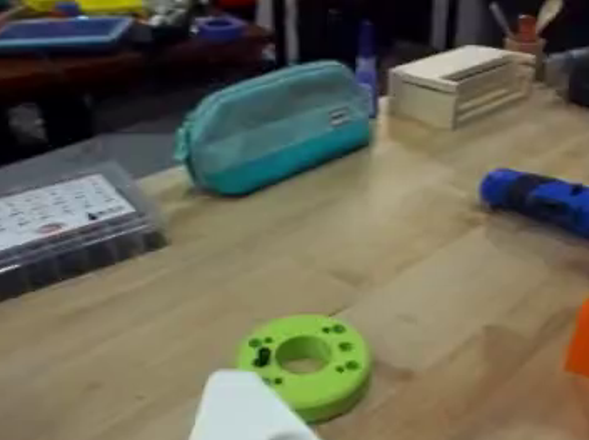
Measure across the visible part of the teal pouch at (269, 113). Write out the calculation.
Physical size ≈ 10.2 cm
Opposite edges: (256, 79), (293, 174)
Size in the image = √((293 − 256)² + (174 − 79)²) = 102 px
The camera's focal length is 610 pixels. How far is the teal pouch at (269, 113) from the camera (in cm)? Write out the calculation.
Depth = focal length × physical size / size in the image = 610 × 10.2 / 102 = 61.0 cm
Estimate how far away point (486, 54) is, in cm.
85.7
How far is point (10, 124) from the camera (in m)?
2.531
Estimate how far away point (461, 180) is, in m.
0.661
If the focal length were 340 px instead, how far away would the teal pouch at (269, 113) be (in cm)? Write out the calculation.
Depth = focal length × physical size / size in the image = 340 × 10.2 / 102 = 34.0 cm
